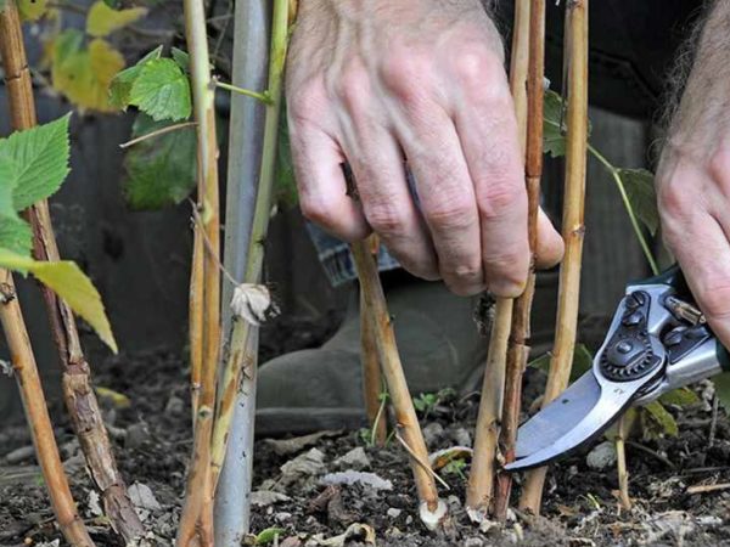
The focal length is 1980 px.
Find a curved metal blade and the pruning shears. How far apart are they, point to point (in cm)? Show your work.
Curved metal blade: at (572, 419), depth ≈ 84.6 cm
Pruning shears: at (645, 356), depth ≈ 84.6 cm
Offset across the image ≈ 4.1 cm
Depth offset = 84.6 - 84.6 = 0.0 cm
Distance = sqrt(offset across the image^2 + depth offset^2) = sqrt(4.1^2 + 0.0^2) = 4.1 cm
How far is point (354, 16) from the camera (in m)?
0.832
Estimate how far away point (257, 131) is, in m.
0.817
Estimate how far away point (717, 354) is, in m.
0.848
